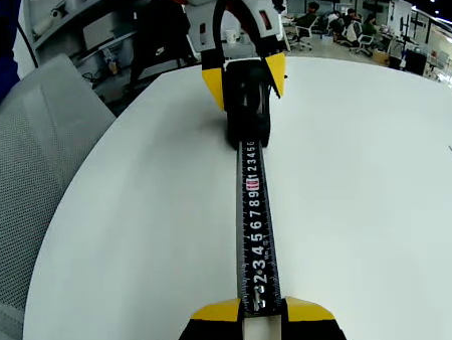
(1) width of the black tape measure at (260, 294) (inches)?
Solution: 0.9 inches.
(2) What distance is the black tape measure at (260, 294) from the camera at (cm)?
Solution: 11.4 centimetres.
